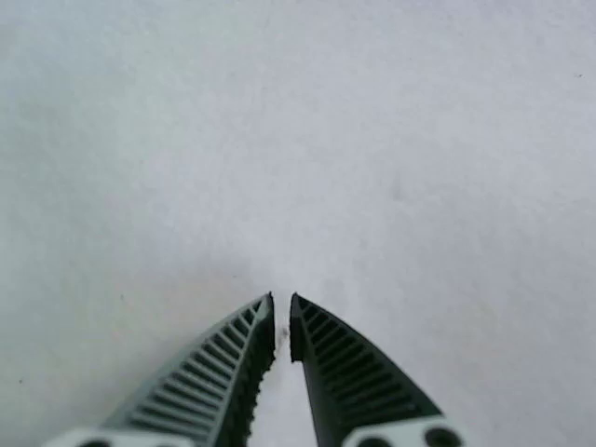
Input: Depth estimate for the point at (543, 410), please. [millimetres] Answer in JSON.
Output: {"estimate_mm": 154}
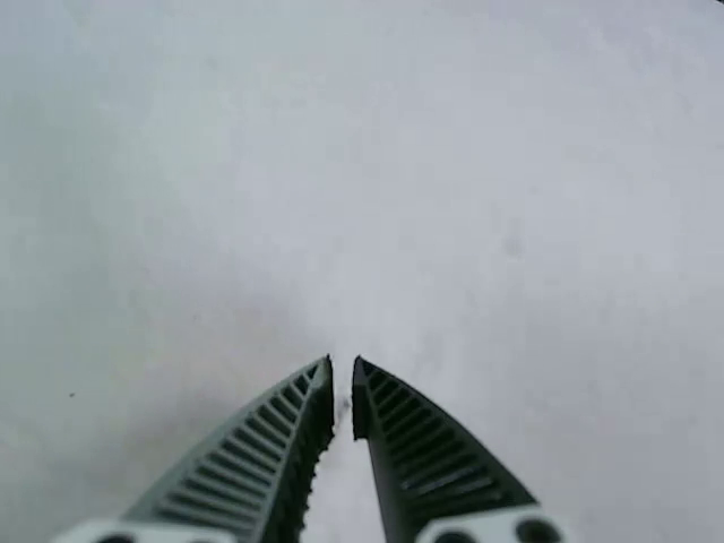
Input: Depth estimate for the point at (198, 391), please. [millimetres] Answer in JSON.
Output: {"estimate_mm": 158}
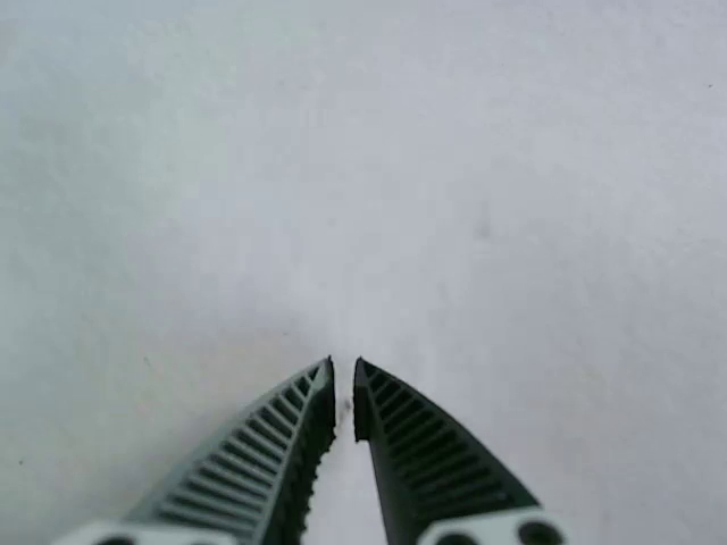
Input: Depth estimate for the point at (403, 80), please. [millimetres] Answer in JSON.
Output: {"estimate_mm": 202}
